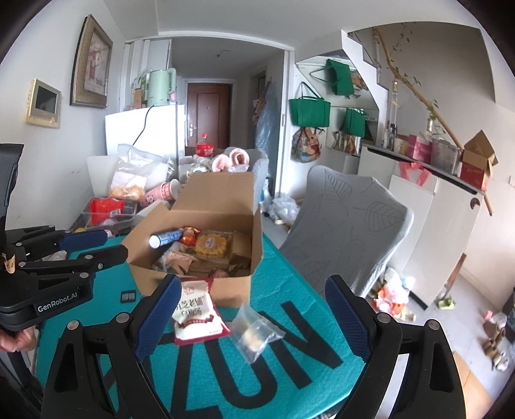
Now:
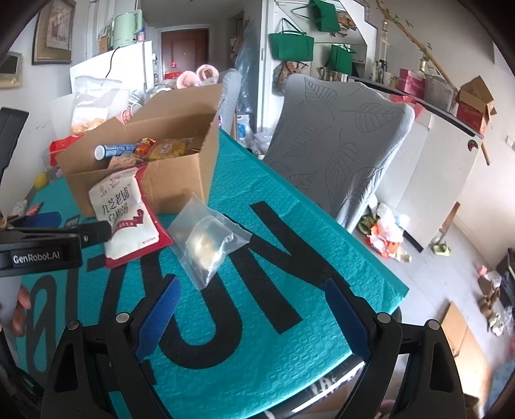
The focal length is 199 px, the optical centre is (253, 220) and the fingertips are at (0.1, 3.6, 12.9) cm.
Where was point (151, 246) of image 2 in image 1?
[215, 335]
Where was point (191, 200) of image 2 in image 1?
[243, 305]
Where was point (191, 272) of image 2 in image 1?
[243, 353]
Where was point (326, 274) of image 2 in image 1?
[329, 355]
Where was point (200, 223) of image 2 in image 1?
[253, 325]
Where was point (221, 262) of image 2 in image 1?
[264, 347]
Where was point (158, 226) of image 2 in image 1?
[223, 324]
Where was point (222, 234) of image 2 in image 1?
[267, 333]
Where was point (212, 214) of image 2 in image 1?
[259, 317]
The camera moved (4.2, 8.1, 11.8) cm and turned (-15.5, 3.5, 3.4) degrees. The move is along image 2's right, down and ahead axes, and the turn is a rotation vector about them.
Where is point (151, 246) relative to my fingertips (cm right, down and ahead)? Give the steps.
In image 1: (215, 335)
Lens distortion: too large to triangulate
Depth by eye ~ 19.7 cm
Right of the camera ~ -11.3 cm
Down from the camera ~ 2.9 cm
Offset = (right, down, depth) - fingertips = (-11.3, 2.9, 19.7) - (0.1, 3.6, 12.9) = (-11.4, -0.7, 6.8) cm
Is that point where the fingertips would close? no
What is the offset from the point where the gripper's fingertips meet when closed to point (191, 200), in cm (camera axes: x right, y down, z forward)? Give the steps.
In image 1: (243, 305)
Lens distortion: too large to triangulate
Depth by eye ~ 22.3 cm
Right of the camera ~ -7.2 cm
Down from the camera ~ -2.3 cm
Offset = (right, down, depth) - fingertips = (-7.2, -2.3, 22.3) - (0.1, 3.6, 12.9) = (-7.3, -5.9, 9.4) cm
Is that point where the fingertips would close? no
